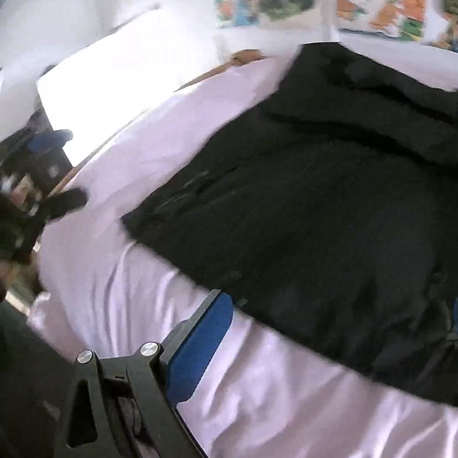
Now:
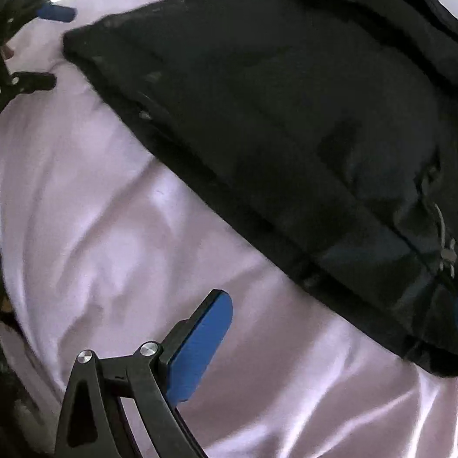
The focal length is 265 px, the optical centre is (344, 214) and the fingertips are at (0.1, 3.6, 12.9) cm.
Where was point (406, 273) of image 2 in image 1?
[424, 356]
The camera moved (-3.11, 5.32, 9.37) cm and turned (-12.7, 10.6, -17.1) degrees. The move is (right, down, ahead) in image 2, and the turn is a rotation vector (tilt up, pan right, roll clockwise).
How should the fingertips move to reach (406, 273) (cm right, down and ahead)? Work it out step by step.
Same point in image 1: (424, 356)
Lens distortion: too large to triangulate
Depth by eye ≈ 11.5 cm
Right of the camera ≈ 2.8 cm
Down from the camera ≈ 2.7 cm
Offset = (right, down, depth) - fingertips = (2.8, 2.7, 11.5) - (0.1, 3.6, 12.9) = (2.7, -0.9, -1.4) cm
Would closing now pinch that exact spot? maybe
